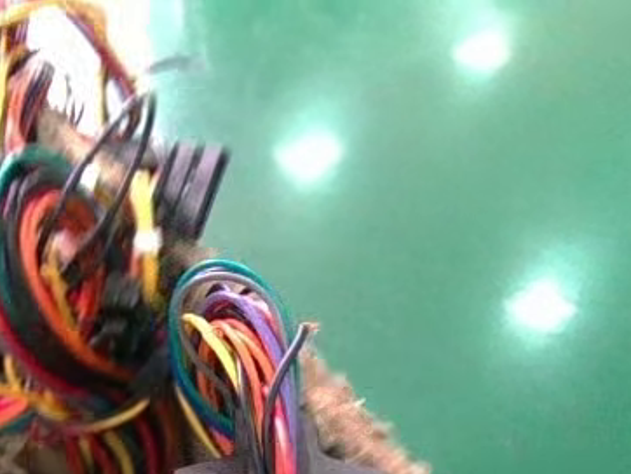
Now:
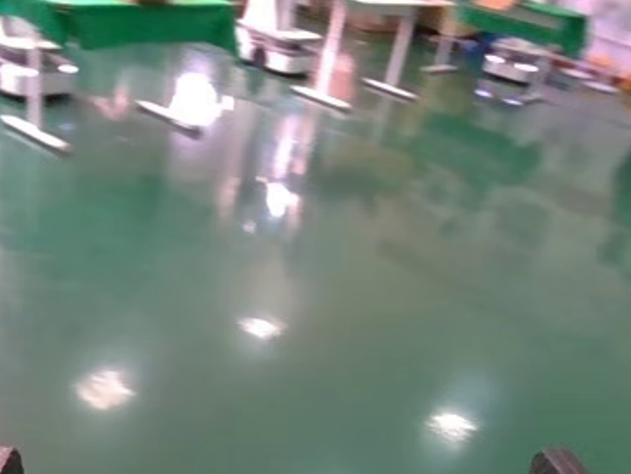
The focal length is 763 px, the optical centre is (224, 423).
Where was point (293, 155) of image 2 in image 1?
out of view
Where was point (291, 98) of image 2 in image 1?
out of view
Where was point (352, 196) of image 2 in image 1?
out of view
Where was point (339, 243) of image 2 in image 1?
out of view
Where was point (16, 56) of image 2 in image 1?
out of view
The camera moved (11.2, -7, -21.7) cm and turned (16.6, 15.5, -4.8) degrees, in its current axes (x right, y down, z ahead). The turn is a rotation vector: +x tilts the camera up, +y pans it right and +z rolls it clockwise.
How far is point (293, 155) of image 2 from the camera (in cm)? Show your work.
In image 1: out of view, so can't triangulate
Depth ≈ 421.0 cm
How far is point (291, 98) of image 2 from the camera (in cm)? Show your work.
In image 1: out of view, so can't triangulate
Depth ≈ 519.2 cm
